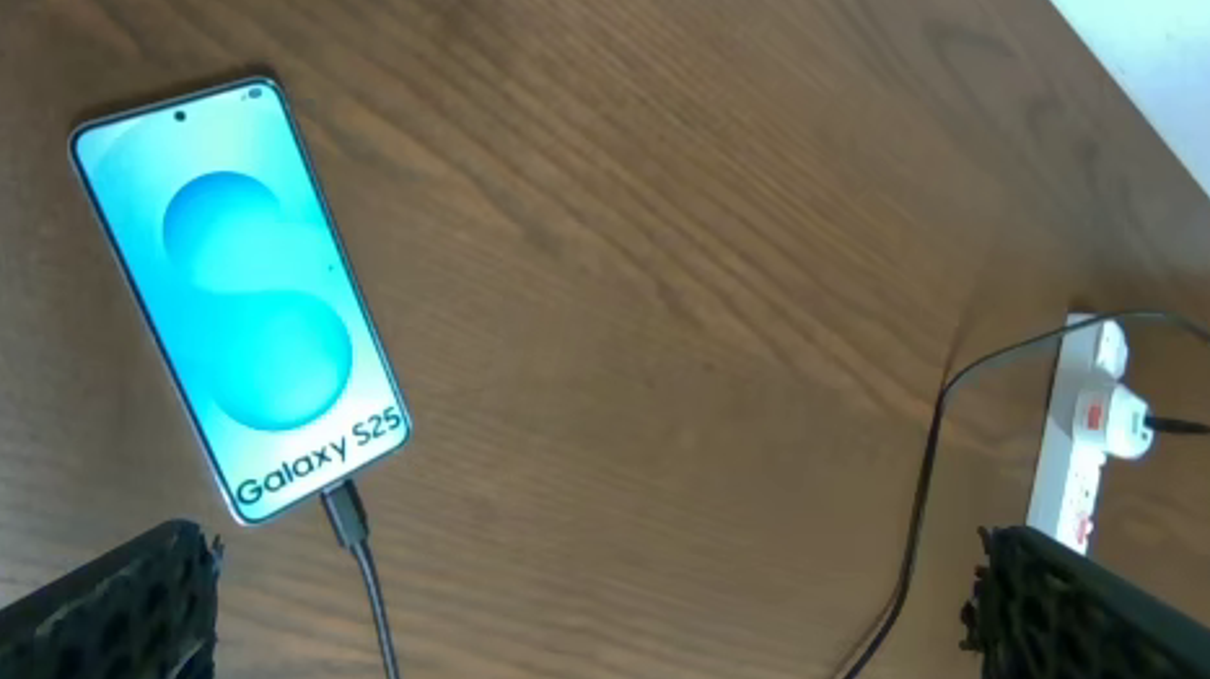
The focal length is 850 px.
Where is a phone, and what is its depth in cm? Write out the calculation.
Pixel: (198, 172)
Edges: (167, 101), (335, 480)
Span in pixels = sqrt((335 - 167)^2 + (480 - 101)^2) = 415 px
Actual span ≈ 14.4 cm
Depth = focal length * actual span / span in pixels = 850 * 14.4 / 415 = 29.5 cm
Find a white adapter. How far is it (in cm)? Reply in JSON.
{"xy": [1094, 413], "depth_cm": 61.2}
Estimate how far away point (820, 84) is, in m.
0.480
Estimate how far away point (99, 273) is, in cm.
27.1
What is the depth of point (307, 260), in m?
0.301
